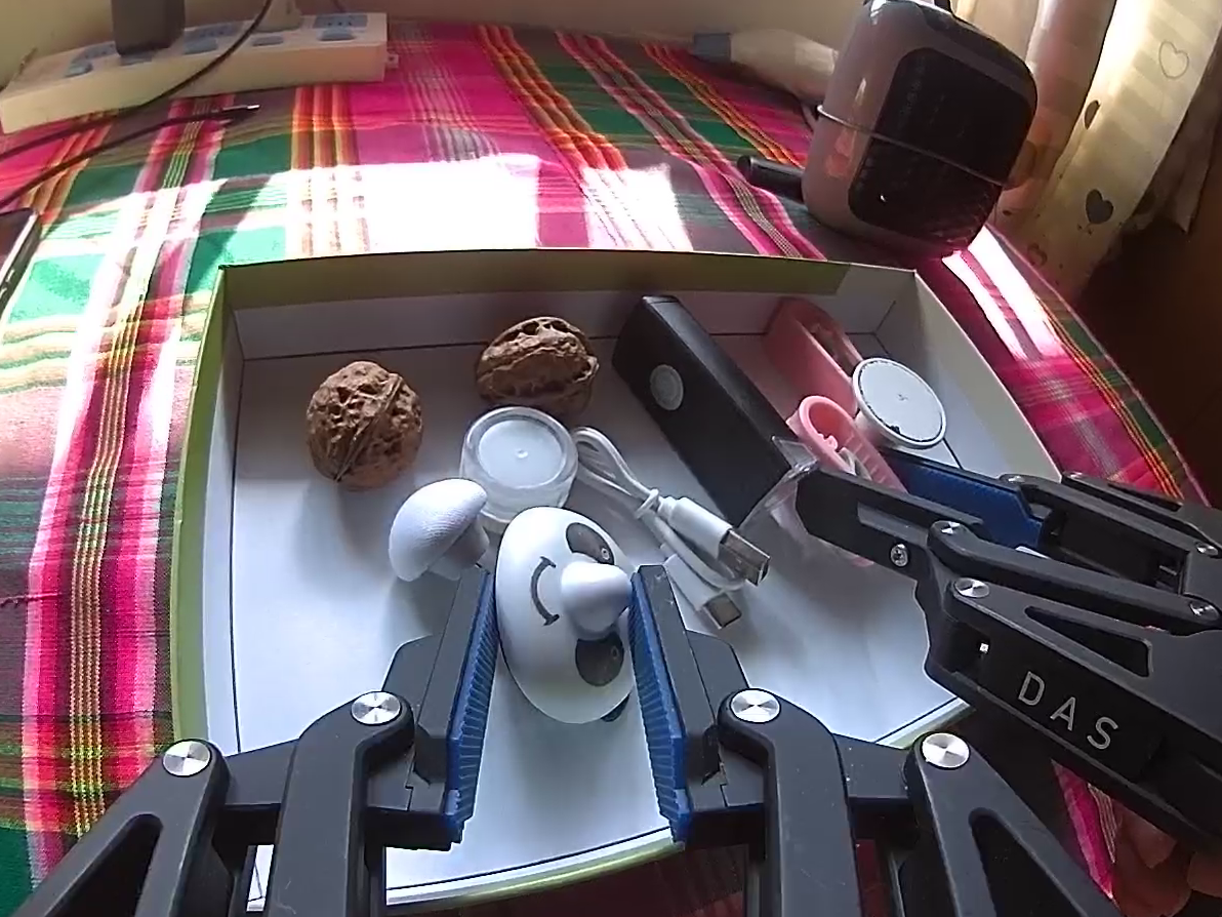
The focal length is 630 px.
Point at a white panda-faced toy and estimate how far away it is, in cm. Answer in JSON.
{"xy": [559, 577], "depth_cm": 11.8}
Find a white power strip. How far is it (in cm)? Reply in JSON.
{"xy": [348, 45], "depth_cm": 29.5}
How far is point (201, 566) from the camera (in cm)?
10.7
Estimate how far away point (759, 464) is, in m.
0.152
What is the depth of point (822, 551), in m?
0.167
